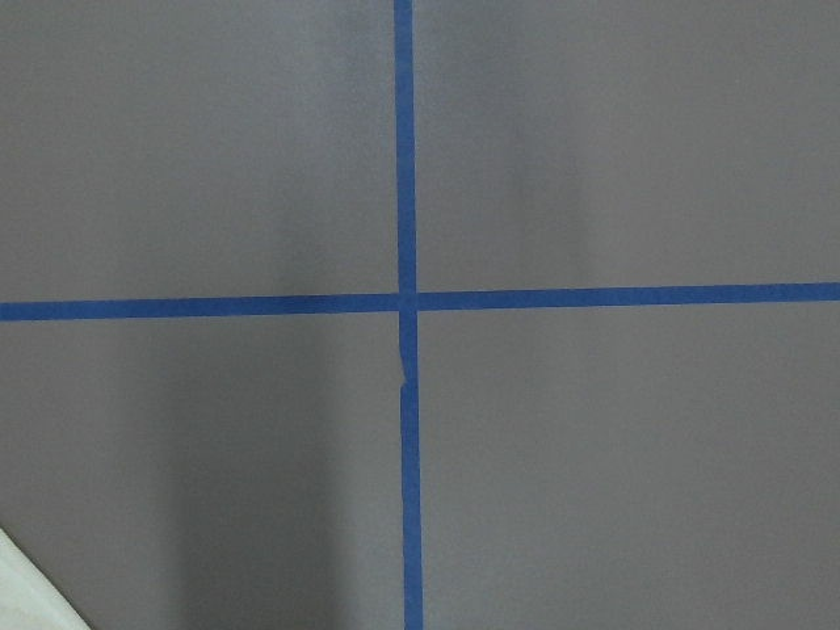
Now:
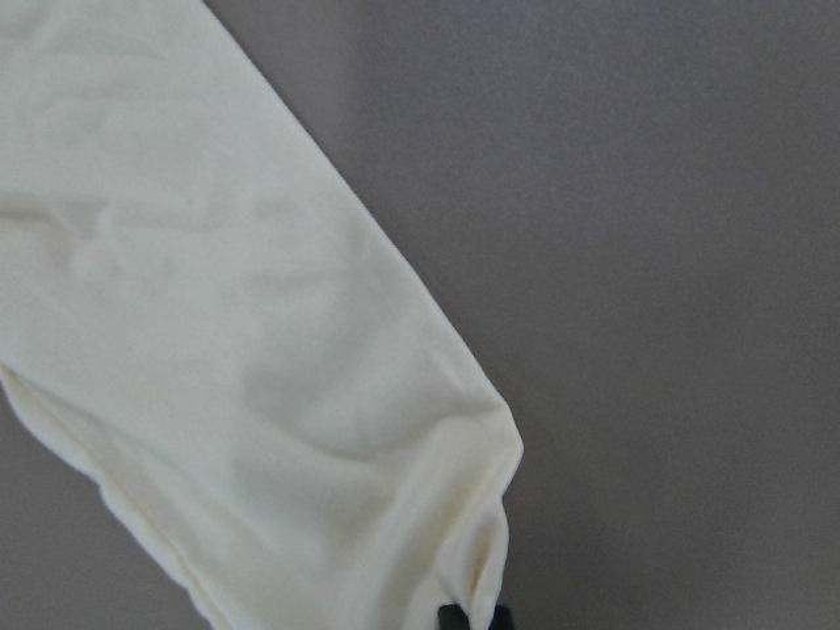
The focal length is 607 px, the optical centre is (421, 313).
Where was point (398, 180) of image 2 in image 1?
out of view
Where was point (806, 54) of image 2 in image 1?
[151, 364]
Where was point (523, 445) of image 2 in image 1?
[45, 576]
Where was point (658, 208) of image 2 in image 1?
[94, 445]
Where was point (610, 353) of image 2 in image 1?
[82, 521]
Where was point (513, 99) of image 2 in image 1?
[15, 402]
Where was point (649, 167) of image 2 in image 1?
[86, 426]
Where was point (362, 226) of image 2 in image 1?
out of view
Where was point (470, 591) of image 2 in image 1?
out of view
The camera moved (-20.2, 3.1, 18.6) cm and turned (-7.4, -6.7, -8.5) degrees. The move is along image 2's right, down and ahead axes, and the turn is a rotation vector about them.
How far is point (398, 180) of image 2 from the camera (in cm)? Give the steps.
Same point in image 1: out of view, so can't triangulate
Depth by eye ≈ 16.4 cm
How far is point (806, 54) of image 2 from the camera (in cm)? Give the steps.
Same point in image 1: (151, 364)
Lens distortion: small
Without the rotation = (151, 364) rotated by (7.4, 6.7, 8.5) degrees = (233, 251)
Shift in x = 233 − 806 = -573 px
Pixels from centre = 233 − 421 = -188 px
Depth = (focal length × move right − pixels from centre × move ahead) ÷ shift = (607 × (-20.2) − (-188) × 18.6) ÷ (-573) = (-12261.4 − (-3496.8)) ÷ (-573) = -8764.6 ÷ (-573) = 15.3 cm
